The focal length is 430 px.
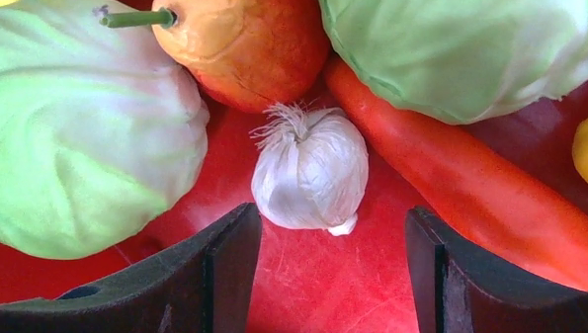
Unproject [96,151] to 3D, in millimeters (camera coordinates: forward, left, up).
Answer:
(142, 61, 5)

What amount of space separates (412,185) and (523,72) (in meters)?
0.07

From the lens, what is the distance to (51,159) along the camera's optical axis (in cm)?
14.0

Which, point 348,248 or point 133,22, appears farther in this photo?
point 348,248

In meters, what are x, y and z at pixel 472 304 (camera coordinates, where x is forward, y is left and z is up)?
(0.067, -0.029, -0.023)

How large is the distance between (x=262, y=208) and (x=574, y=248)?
0.11m

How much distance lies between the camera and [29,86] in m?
0.14

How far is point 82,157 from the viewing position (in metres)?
0.14

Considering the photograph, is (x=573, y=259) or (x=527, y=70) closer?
(x=527, y=70)

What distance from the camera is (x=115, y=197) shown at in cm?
15.1

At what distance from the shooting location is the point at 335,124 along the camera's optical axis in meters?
0.17

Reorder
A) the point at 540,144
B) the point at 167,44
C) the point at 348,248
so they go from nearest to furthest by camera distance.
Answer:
1. the point at 167,44
2. the point at 540,144
3. the point at 348,248

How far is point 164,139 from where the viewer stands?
0.509 feet

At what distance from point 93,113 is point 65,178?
0.02m

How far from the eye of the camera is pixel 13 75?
14.1 centimetres

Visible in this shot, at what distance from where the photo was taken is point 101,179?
145mm

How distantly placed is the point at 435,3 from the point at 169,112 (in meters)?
0.10

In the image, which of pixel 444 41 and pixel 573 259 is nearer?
pixel 444 41

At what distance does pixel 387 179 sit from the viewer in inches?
7.35

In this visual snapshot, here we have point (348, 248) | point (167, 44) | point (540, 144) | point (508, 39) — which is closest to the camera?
point (508, 39)

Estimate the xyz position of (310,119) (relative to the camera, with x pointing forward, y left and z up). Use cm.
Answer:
(16.5, -0.7, 1.8)

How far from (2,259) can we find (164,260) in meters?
0.13
